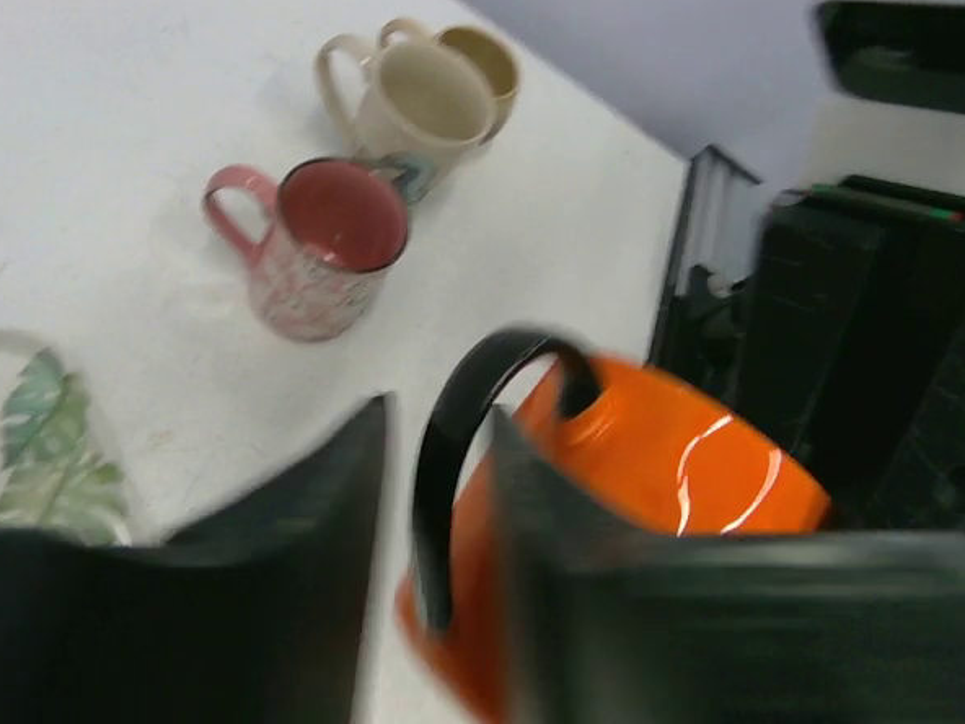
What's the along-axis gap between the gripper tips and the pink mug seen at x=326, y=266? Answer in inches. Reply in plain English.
The pink mug seen at x=326, y=266 lies ahead of the gripper tips, along the gripper axis, by 7.8 in.
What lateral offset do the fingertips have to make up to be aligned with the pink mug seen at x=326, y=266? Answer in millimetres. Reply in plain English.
The side offset from the fingertips to the pink mug seen at x=326, y=266 works out to 77 mm left.
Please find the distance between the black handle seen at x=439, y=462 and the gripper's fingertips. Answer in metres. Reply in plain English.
The distance from the fingertips to the black handle seen at x=439, y=462 is 0.025 m.
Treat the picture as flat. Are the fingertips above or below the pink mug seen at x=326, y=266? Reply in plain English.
In the picture, the fingertips are below the pink mug seen at x=326, y=266.
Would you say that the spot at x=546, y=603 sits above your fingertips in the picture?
No.
